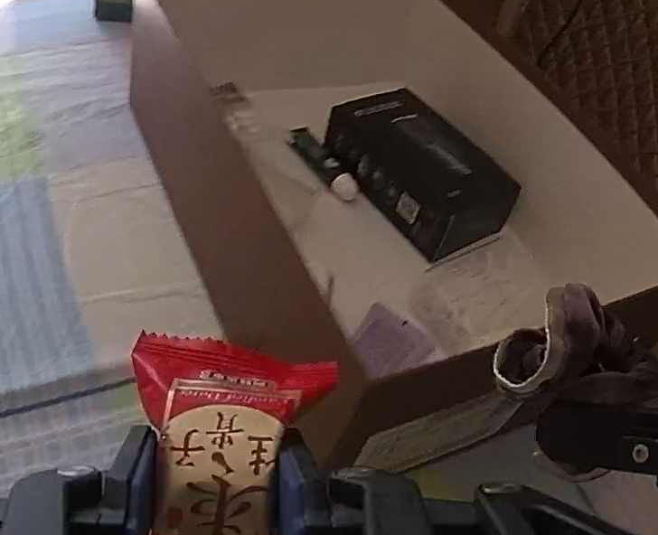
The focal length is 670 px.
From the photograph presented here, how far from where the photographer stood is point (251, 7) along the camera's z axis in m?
0.473

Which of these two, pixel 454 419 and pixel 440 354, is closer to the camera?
pixel 454 419

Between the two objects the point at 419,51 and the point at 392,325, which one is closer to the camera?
the point at 392,325

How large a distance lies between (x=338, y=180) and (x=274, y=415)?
0.342m

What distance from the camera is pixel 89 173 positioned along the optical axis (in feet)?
1.419

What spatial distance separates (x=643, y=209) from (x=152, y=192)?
314 mm

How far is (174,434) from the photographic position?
131 mm

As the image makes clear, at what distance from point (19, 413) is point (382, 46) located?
41.8 centimetres

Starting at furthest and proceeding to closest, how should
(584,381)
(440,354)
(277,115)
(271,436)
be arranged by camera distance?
(277,115) → (440,354) → (584,381) → (271,436)

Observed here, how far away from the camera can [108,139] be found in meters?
0.460

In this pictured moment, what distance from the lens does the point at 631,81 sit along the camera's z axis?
2.528 ft

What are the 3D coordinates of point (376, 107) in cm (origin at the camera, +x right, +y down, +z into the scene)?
(3.6, -11.6, 48.0)

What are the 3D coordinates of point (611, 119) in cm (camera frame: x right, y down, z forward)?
(37.0, -18.8, 80.6)

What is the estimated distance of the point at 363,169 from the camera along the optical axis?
46.7cm

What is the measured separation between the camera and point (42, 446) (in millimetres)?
297

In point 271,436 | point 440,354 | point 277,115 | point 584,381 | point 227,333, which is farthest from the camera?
point 277,115

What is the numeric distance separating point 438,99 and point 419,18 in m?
0.071

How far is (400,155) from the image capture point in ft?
1.468

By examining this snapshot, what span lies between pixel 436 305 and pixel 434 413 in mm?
128

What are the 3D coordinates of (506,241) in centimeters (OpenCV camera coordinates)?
(13.1, -1.9, 48.3)

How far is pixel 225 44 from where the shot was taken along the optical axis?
1.598 feet

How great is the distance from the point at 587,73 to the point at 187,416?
2.728 ft

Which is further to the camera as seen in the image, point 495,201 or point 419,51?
point 419,51
